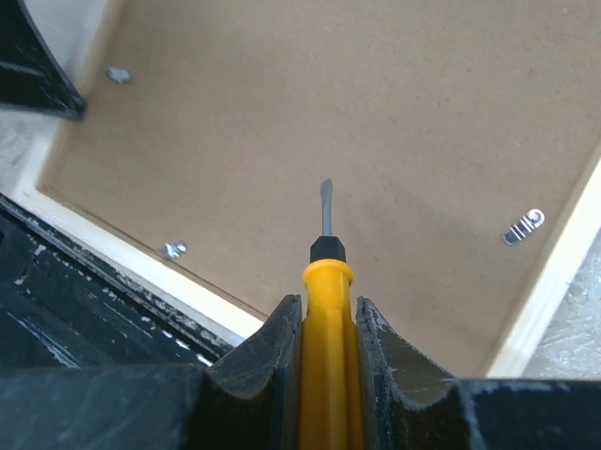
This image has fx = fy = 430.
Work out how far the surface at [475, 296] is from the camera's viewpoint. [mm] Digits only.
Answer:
229
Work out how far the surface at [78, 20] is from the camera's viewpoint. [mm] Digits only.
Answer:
335
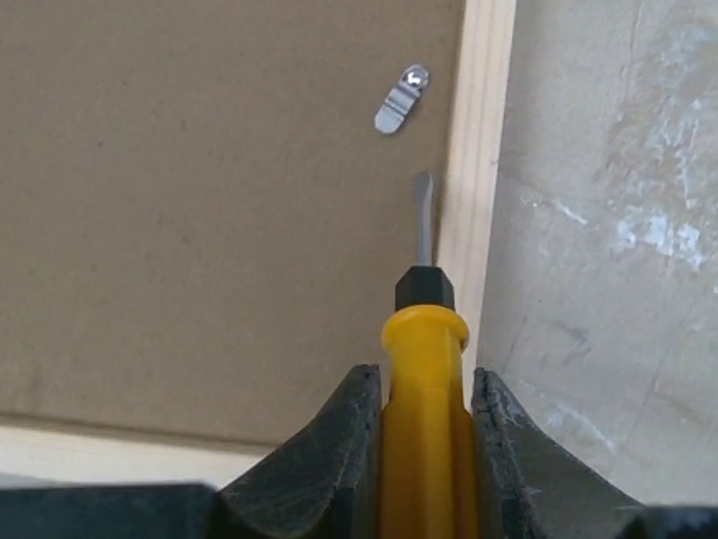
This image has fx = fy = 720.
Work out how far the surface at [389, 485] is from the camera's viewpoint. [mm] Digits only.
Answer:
119
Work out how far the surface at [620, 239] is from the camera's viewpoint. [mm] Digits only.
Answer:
217
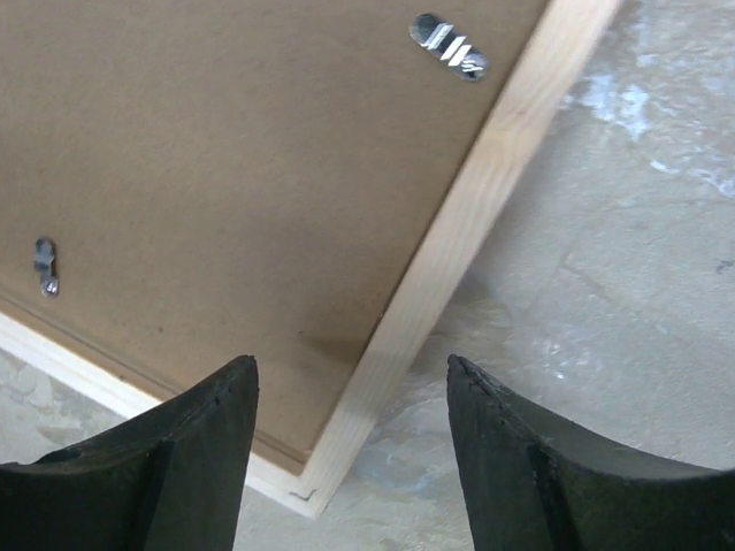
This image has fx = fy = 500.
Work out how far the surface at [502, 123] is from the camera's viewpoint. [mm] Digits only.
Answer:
133
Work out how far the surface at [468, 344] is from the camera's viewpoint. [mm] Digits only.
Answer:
170
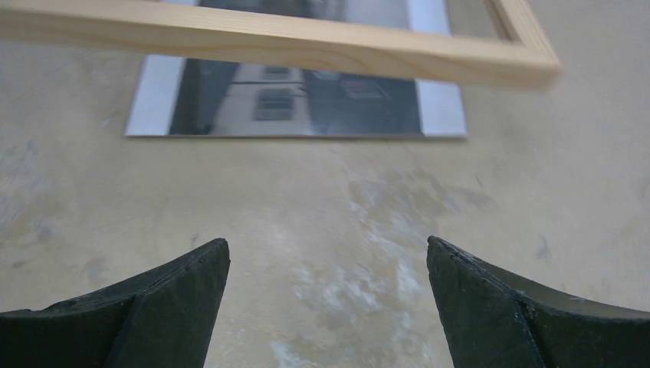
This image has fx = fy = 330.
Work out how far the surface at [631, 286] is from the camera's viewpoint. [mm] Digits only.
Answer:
247
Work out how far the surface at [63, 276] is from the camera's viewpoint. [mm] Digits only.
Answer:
252
